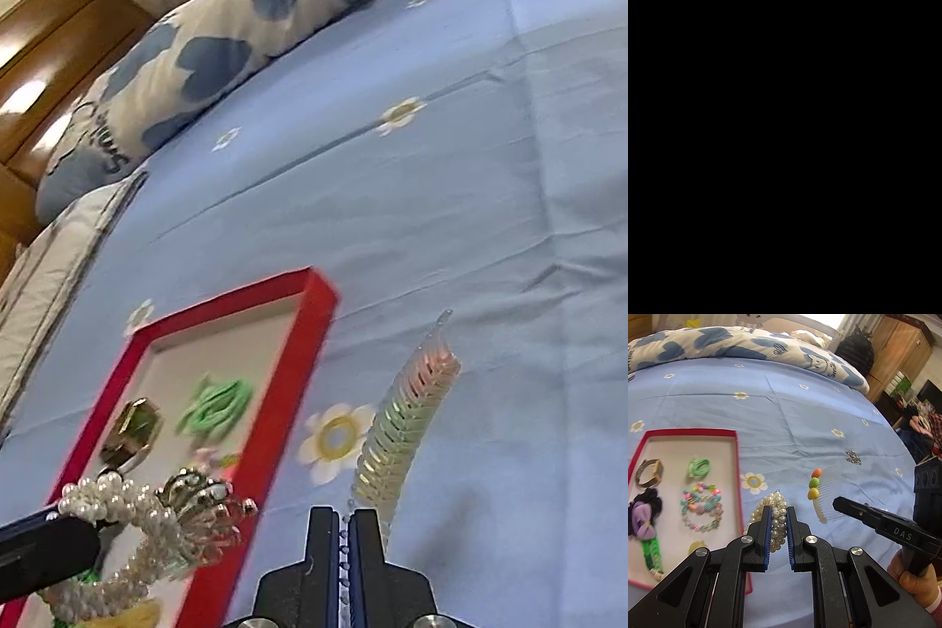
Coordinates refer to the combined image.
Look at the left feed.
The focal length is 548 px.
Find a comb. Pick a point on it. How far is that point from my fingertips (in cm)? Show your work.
Where the fingertips would meet: pixel (341, 533), depth: about 12.9 cm
Comb: pixel (405, 426), depth: about 15.9 cm
Ahead = object depth - fingertip depth = 15.9 - 12.9 = 3.0 cm
Right of the fingertips: about 1.9 cm
Down from the fingertips: about -2.4 cm
Total distance = sqrt(ahead^2 + right^2 + down^2) = sqrt(3.0^2 + 1.9^2 + (-2.4)^2) = 4.3 cm
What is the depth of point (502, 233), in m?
0.278
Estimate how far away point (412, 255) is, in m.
0.316
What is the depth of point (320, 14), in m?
0.724
